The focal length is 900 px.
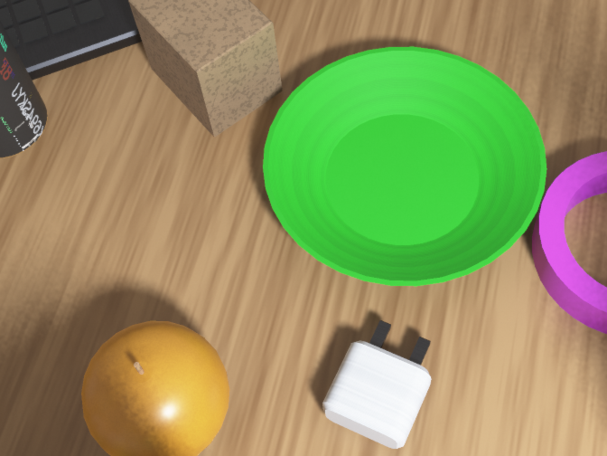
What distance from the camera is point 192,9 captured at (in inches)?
20.24

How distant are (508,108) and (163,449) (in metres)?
0.272

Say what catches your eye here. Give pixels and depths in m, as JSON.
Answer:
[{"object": "box", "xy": [211, 55], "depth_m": 0.498}, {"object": "plug", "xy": [378, 390], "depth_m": 0.444}, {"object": "plate", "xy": [405, 166], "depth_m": 0.528}]

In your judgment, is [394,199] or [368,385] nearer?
[368,385]

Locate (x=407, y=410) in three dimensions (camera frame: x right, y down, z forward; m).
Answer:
(0.051, 0.088, 0.440)

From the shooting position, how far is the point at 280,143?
0.520 meters

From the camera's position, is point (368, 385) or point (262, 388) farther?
point (262, 388)

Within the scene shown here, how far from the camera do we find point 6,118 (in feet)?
1.707

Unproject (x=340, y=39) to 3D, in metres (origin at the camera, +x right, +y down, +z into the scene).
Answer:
(0.023, -0.121, 0.580)

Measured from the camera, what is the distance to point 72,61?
577 mm

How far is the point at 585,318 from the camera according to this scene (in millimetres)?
474

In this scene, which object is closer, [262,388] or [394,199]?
[262,388]

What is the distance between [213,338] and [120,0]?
0.797 feet

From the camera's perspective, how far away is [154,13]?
51.5 centimetres

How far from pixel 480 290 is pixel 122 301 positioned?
197mm

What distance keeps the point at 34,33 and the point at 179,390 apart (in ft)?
0.937

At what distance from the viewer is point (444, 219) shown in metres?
0.510

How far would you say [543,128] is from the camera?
53.8cm
